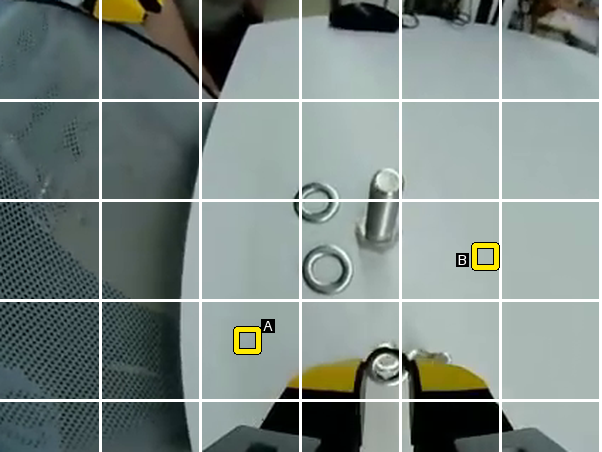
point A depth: 20cm
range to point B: 20cm
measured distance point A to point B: 19cm
